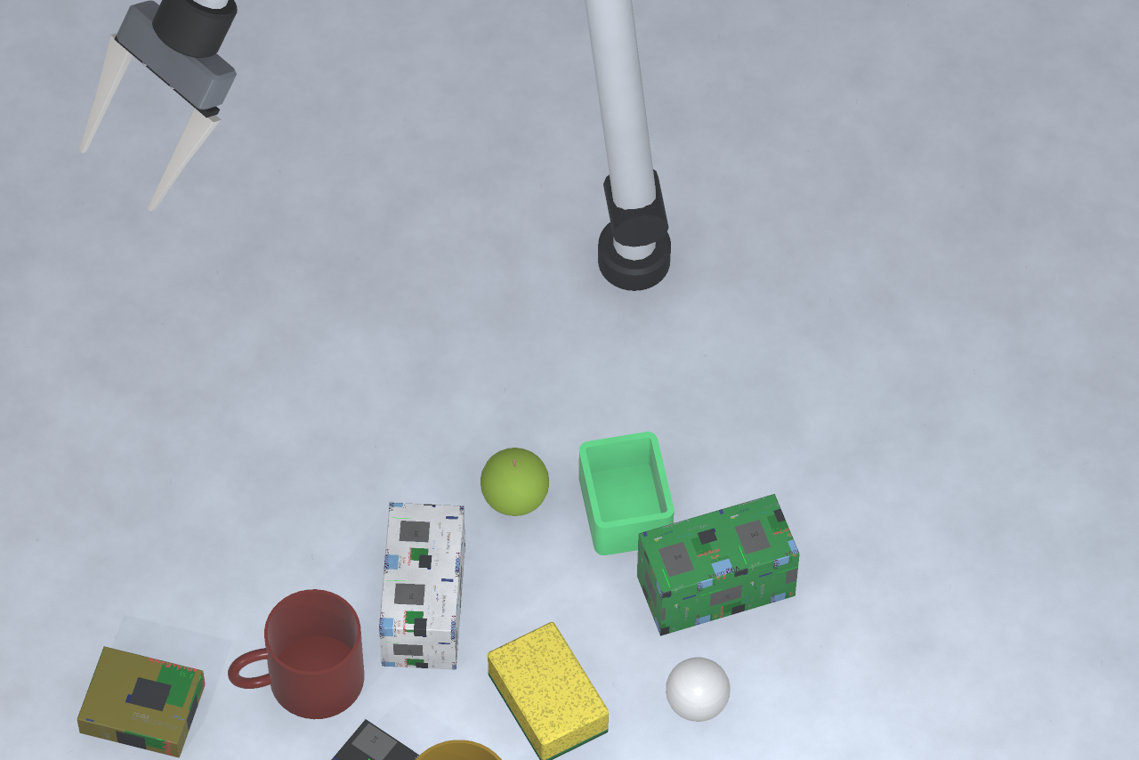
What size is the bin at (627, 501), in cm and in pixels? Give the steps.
True span ≈ 10.2 cm
Edges: (614, 437), (637, 546)
Span in pixels = √((637 - 614)² + (546 - 437)²) = 111 px
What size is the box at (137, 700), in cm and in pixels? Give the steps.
True span ≈ 9.7 cm
Edges: (88, 688), (194, 715)
Span in pixels = √((194 - 88)² + (715 - 688)²) = 109 px
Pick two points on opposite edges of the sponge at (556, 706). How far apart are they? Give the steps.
True span ≈ 11.0 cm
Edges: (516, 639), (580, 745)
Span in pixels = √((580 - 516)² + (745 - 639)²) = 124 px
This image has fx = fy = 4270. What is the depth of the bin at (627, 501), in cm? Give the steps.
Distance from the camera = focal length × true span / span in pixels = 4270 × 10.2 / 111 = 392.4 cm
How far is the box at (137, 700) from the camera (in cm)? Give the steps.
Distance from the camera = focal length × true span / span in pixels = 4270 × 9.7 / 109 = 380.0 cm
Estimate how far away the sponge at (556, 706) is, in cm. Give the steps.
Distance from the camera = focal length × true span / span in pixels = 4270 × 11.0 / 124 = 378.8 cm
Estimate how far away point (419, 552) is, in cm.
376.7
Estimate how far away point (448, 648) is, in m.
3.755
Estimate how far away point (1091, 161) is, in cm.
407.5
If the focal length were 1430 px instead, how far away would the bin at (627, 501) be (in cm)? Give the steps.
Distance from the camera = focal length × true span / span in pixels = 1430 × 10.2 / 111 = 131.4 cm
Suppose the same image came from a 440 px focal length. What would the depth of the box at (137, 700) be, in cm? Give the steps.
Distance from the camera = focal length × true span / span in pixels = 440 × 9.7 / 109 = 39.2 cm
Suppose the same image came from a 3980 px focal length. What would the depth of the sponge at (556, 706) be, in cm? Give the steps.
Distance from the camera = focal length × true span / span in pixels = 3980 × 11.0 / 124 = 353.1 cm
